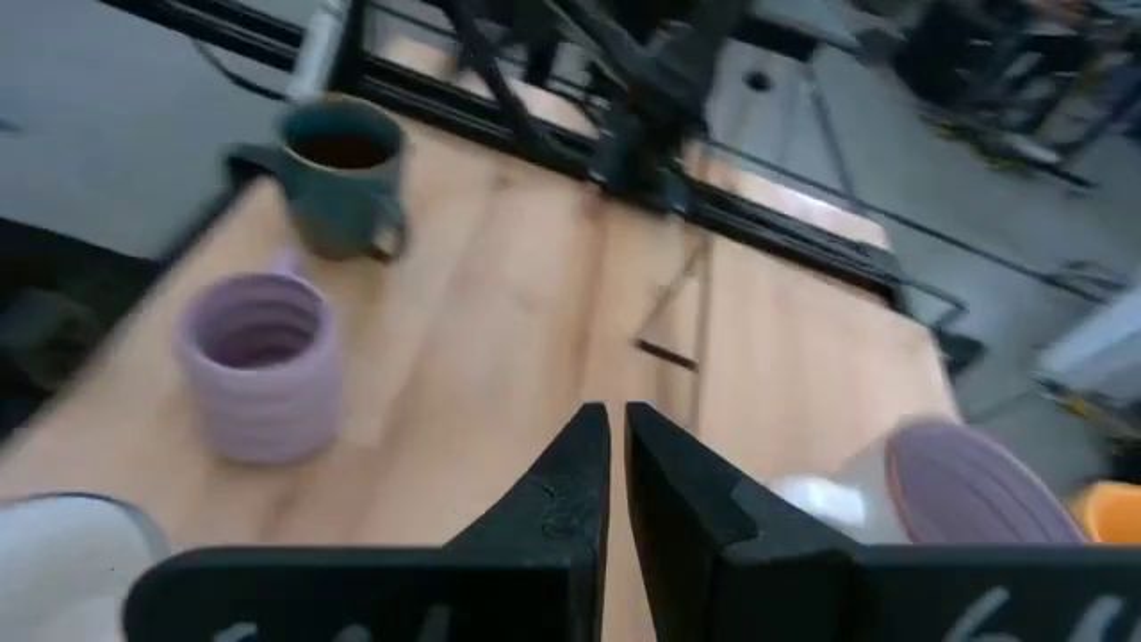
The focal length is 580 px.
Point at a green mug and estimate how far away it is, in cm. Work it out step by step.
Position in the image: (359, 132)
Endpoints: (285, 116), (407, 241)
Apparent span = √((407 - 285)² + (241 - 116)²) = 175 px
True span ≈ 13.6 cm
Distance = focal length × true span / apparent span = 580 × 13.6 / 175 = 45.1 cm
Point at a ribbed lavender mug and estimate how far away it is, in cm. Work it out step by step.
Position in the image: (259, 350)
Endpoints: (236, 275), (296, 458)
Apparent span = √((296 - 236)² + (458 - 275)²) = 193 px
True span ≈ 12.1 cm
Distance = focal length × true span / apparent span = 580 × 12.1 / 193 = 36.4 cm
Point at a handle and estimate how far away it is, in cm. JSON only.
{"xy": [382, 255], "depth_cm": 48.0}
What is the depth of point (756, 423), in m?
0.338
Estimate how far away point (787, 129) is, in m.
3.115
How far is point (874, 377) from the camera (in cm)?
40.1
